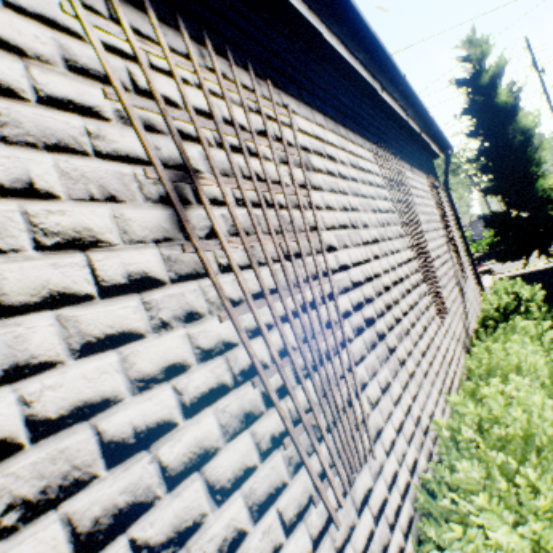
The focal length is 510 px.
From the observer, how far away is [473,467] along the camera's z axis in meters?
2.58

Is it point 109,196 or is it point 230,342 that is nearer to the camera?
point 109,196

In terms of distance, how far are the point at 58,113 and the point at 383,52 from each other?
3.60m

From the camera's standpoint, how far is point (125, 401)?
121cm

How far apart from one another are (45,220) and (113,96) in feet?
1.58

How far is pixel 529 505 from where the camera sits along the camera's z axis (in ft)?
6.93

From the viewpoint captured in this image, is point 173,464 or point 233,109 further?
point 233,109

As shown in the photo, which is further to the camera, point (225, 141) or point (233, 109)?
point (233, 109)

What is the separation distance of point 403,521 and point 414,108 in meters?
4.94

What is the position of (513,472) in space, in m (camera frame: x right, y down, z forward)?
(1.10, 0.90, 2.27)

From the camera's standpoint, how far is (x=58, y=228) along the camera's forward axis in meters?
1.20

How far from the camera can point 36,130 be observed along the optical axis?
1.23 metres

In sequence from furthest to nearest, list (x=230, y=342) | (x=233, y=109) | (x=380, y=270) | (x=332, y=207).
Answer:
(x=380, y=270), (x=332, y=207), (x=233, y=109), (x=230, y=342)

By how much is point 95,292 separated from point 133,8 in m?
1.06

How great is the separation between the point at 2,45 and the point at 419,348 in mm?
3234

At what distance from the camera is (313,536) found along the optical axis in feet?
5.55

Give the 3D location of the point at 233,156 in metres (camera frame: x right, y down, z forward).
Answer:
(-0.16, -0.48, 2.05)

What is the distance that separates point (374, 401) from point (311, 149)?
1.46m

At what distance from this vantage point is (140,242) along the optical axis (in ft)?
4.63

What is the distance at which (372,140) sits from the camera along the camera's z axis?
4774 mm

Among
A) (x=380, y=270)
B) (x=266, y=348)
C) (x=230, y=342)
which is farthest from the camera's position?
(x=380, y=270)

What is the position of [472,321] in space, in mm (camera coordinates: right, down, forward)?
(2886, 655, 7208)

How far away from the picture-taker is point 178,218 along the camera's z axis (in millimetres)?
1597
